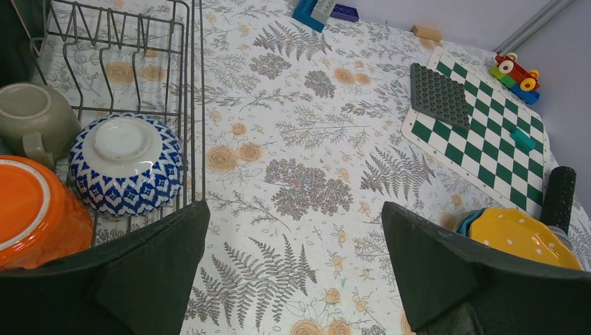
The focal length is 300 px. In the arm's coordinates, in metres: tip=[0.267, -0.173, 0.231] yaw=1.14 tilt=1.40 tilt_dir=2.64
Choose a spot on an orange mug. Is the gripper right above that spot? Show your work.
Orange mug: at (35, 209)
Going straight down, the gripper lands at: (227, 280)
Gap right in the picture ≈ -0.154 m
Gap up in the picture ≈ 0.023 m
Picture right, in the arm's axes = (cos(yaw), sin(yaw)) = (cos(1.14), sin(1.14)) = (0.418, 0.909)
Picture up, in the arm's axes = (-sin(yaw), cos(yaw)) = (-0.909, 0.418)
Move = gap right × picture right + gap up × picture up = -0.154 × (0.418, 0.909) + 0.023 × (-0.909, 0.418) = (-0.085, -0.130) m
Goal = tip + move = (0.267, -0.173) + (-0.085, -0.130) = (0.182, -0.303) m
Length of the move = √((-0.085)² + (-0.130)²) = 0.155 m
Lined up (within 0.02 m)? 0.155 ≥ 0.02, so no
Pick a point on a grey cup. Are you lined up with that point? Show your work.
Grey cup: at (31, 119)
Going straight down, the gripper lands at: (227, 280)
Gap right in the picture ≈ -0.197 m
Gap up in the picture ≈ 0.113 m
Picture right, in the arm's axes = (cos(yaw), sin(yaw)) = (cos(1.14), sin(1.14)) = (0.418, 0.909)
Picture up, in the arm's axes = (-sin(yaw), cos(yaw)) = (-0.909, 0.418)
Move = gap right × picture right + gap up × picture up = -0.197 × (0.418, 0.909) + 0.113 × (-0.909, 0.418) = (-0.185, -0.132) m
Goal = tip + move = (0.267, -0.173) + (-0.185, -0.132) = (0.082, -0.305) m
Length of the move = √((-0.185)² + (-0.132)²) = 0.227 m
Lined up (within 0.02 m)? 0.227 ≥ 0.02, so no
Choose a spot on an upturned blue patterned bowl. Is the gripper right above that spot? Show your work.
Upturned blue patterned bowl: at (127, 164)
Going straight down, the gripper lands at: (227, 280)
Gap right in the picture ≈ -0.113 m
Gap up in the picture ≈ 0.086 m
Picture right, in the arm's axes = (cos(yaw), sin(yaw)) = (cos(1.14), sin(1.14)) = (0.418, 0.909)
Picture up, in the arm's axes = (-sin(yaw), cos(yaw)) = (-0.909, 0.418)
Move = gap right × picture right + gap up × picture up = -0.113 × (0.418, 0.909) + 0.086 × (-0.909, 0.418) = (-0.125, -0.067) m
Goal = tip + move = (0.267, -0.173) + (-0.125, -0.067) = (0.142, -0.240) m
Length of the move = √((-0.125)² + (-0.067)²) = 0.142 m
Lined up (within 0.02 m)? 0.142 ≥ 0.02, so no
